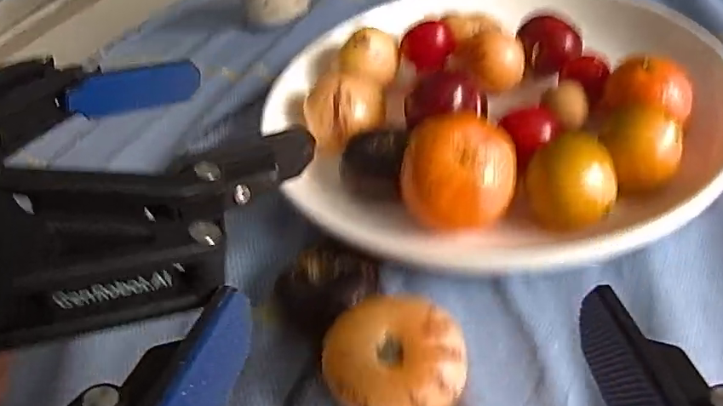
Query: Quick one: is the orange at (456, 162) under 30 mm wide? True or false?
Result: false
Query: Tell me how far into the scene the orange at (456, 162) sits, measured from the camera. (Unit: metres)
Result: 0.196 m
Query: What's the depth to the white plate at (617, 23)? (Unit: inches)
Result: 12.5 in
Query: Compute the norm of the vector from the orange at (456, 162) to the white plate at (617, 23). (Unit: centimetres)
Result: 19.2 cm
